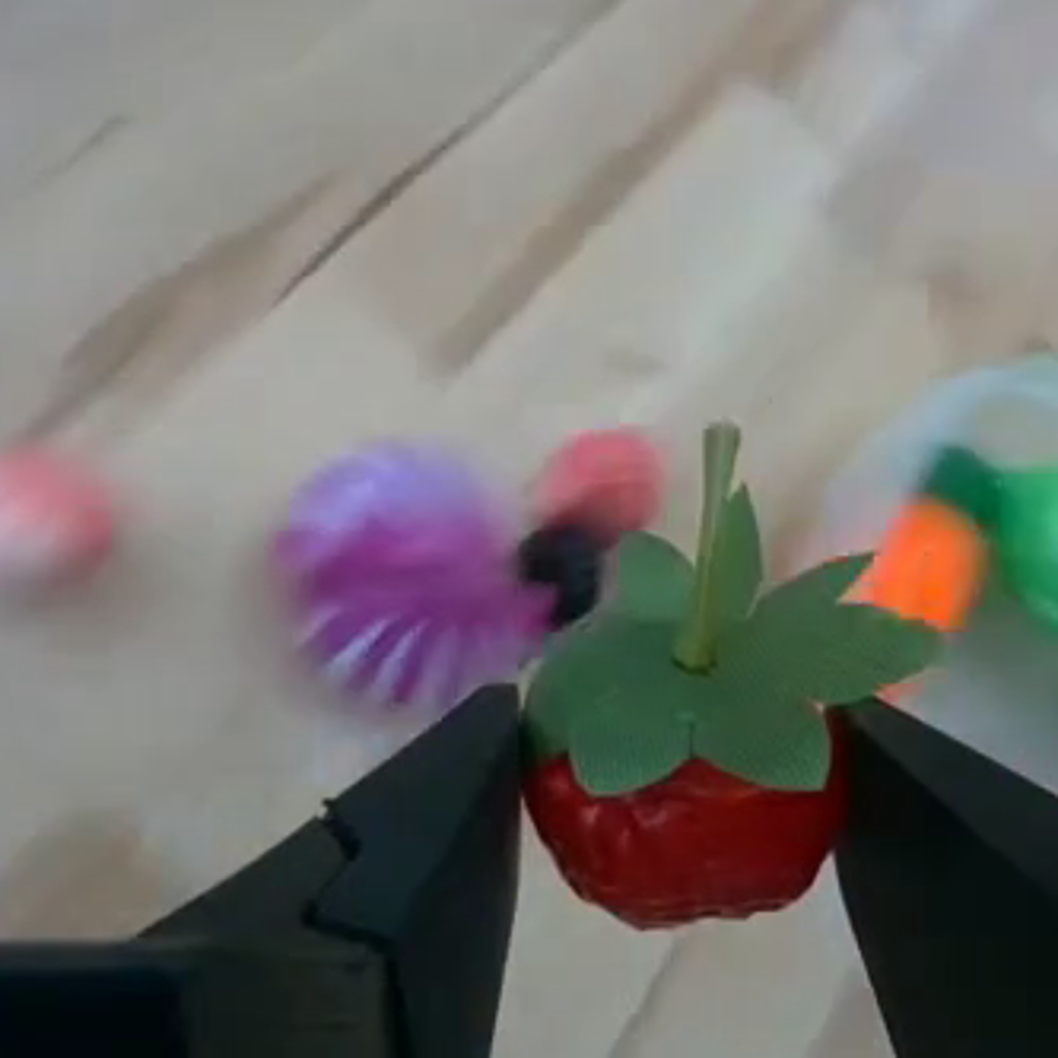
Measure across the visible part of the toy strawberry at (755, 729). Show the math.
Physical span ≈ 3.0 cm
Edges: (595, 618), (843, 791)
Span in the image = √((843 - 595)² + (791 - 618)²) = 302 px
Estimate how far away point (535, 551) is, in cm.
24.6
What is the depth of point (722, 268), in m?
0.31
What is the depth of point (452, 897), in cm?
7.1
